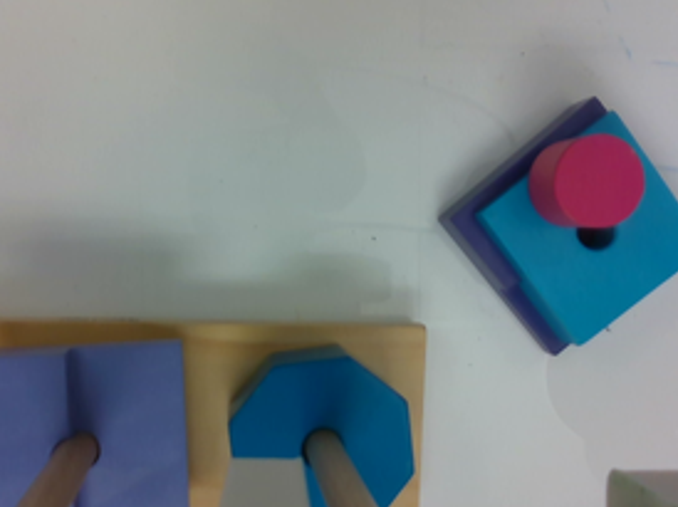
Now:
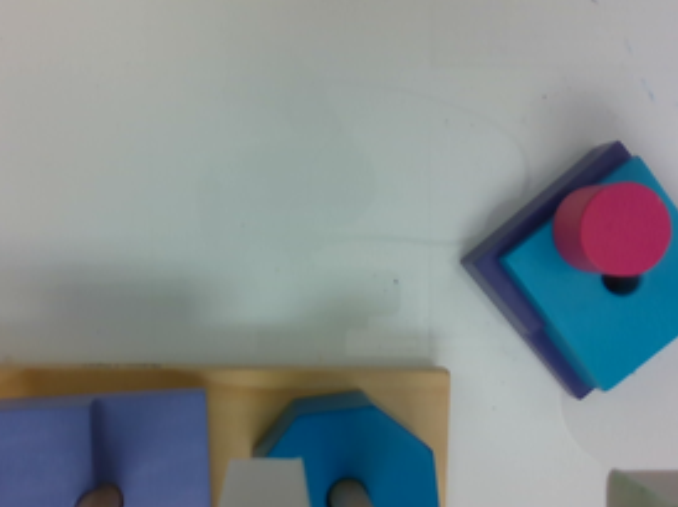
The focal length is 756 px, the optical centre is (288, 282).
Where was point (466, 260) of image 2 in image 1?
[443, 217]
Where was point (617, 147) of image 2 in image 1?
[593, 102]
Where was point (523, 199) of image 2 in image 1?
[500, 156]
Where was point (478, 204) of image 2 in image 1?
[456, 160]
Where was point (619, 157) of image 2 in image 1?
[595, 112]
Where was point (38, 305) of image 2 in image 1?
[14, 259]
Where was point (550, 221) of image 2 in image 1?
[526, 175]
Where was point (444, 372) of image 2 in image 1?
[420, 327]
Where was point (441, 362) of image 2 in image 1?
[418, 318]
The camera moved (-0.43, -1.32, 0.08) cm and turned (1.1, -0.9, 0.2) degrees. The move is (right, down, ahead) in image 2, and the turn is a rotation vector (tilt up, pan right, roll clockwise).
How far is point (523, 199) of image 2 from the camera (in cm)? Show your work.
In image 1: (500, 156)
Lens distortion: small
With the camera's turn undone = (500, 156) rotated by (-1.1, 0.9, -0.2) degrees = (512, 170)
Parallax in y = 170 - 199 = -29 px
Pixels from centre = 170 - 282 = -112 px
Depth = (focal length * move down - pixels from centre * move ahead) / parallax = (756 * (-1.32) - (-112) * 0.08) / (-29) = (-997.92 - (-8.96)) / (-29) = -988.96 / (-29) = 34.1 cm
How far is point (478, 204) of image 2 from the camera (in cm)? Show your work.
In image 1: (456, 160)
Lens distortion: small
With the camera's turn undone = (456, 160) rotated by (-1.1, 0.9, -0.2) degrees = (468, 174)
Parallax in y = 174 - 204 = -30 px
Pixels from centre = 174 - 282 = -108 px
Depth = (focal length * move down - pixels from centre * move ahead) / parallax = (756 * (-1.32) - (-108) * 0.08) / (-30) = (-997.92 - (-8.64)) / (-30) = -989.28 / (-30) = 33.0 cm
